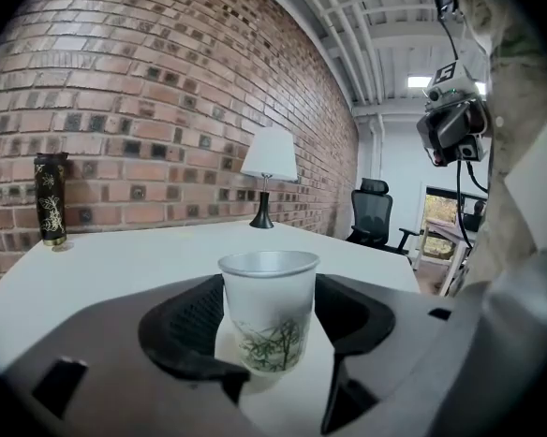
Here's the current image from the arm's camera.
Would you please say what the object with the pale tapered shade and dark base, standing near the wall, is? A table lamp
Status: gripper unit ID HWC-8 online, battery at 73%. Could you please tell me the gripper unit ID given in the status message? HWC-8
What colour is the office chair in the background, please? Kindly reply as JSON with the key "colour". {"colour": "black"}
For this image, determine the depth of the spot near (270, 310). In inches, please. 2.7 inches
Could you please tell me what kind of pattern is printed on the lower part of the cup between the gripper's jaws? Green bamboo-like plants
